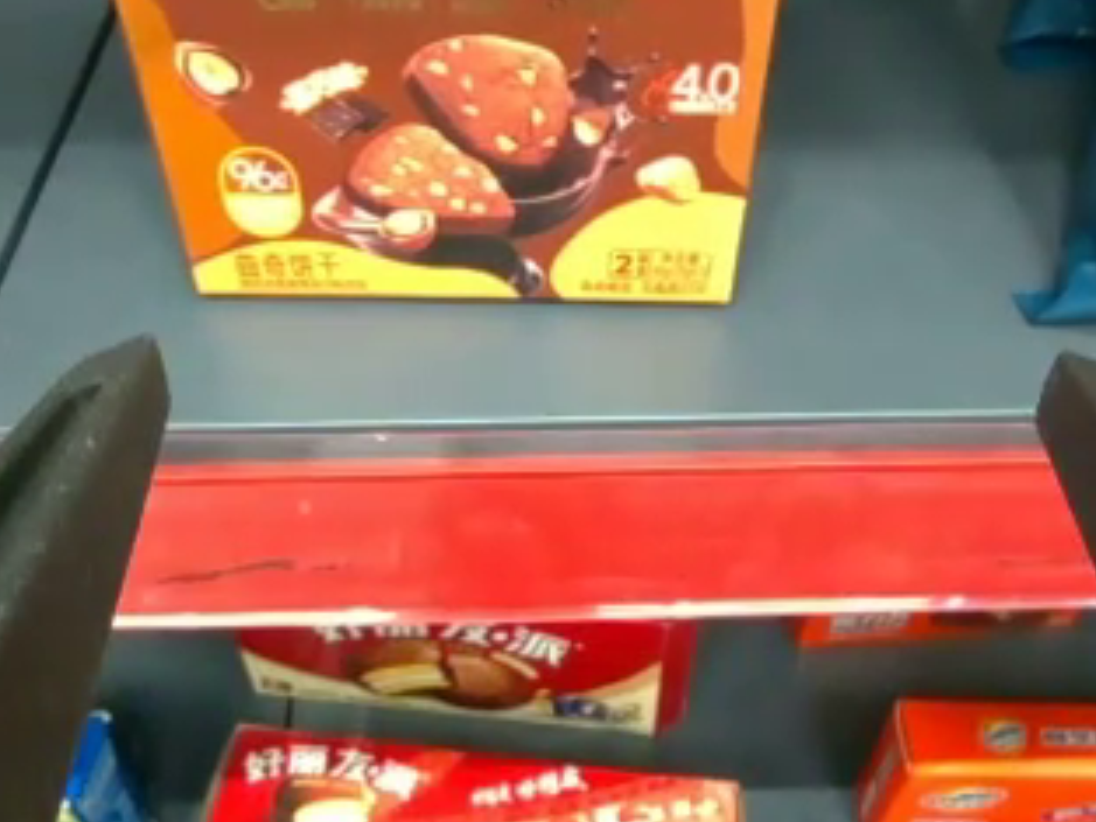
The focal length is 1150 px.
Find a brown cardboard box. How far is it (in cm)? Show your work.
Position in the image: (449, 33)
Opposite edges: (127, 45), (772, 45)
Apparent size = 772 - 127 = 645 px
Physical size ≈ 13.2 cm
Distance from the camera = focal length × physical size / apparent size = 1150 × 13.2 / 645 = 23.5 cm
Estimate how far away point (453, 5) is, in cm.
22.7
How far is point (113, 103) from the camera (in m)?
0.35
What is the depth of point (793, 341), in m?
0.28
